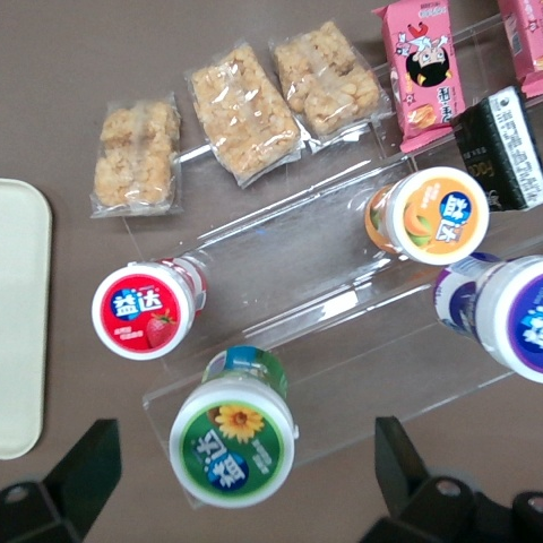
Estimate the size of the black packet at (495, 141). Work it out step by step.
Actual size ~ 7.1 cm
Edges: (483, 99), (517, 210)
Apparent size = sqrt((517 - 483)**2 + (210 - 99)**2) = 116 px
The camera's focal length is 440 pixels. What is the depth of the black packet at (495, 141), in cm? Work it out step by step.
Distance = focal length * actual size / apparent size = 440 * 7.1 / 116 = 26.9 cm
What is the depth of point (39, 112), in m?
0.401
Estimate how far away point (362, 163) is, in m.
0.401
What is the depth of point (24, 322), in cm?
41.5
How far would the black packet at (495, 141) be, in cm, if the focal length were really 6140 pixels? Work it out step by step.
Distance = focal length * actual size / apparent size = 6140 * 7.1 / 116 = 375.8 cm
